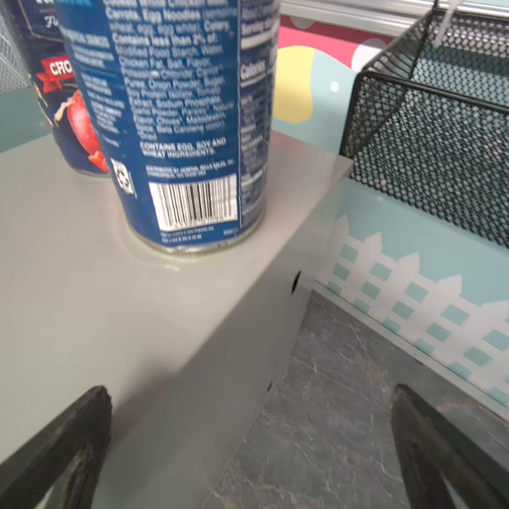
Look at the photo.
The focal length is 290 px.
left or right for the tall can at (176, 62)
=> left
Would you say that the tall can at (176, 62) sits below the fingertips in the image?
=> no
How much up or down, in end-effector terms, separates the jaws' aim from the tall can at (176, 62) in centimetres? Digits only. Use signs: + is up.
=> +9.4
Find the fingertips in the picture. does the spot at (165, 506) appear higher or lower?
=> lower
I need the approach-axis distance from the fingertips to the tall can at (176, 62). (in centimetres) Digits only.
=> 4.0
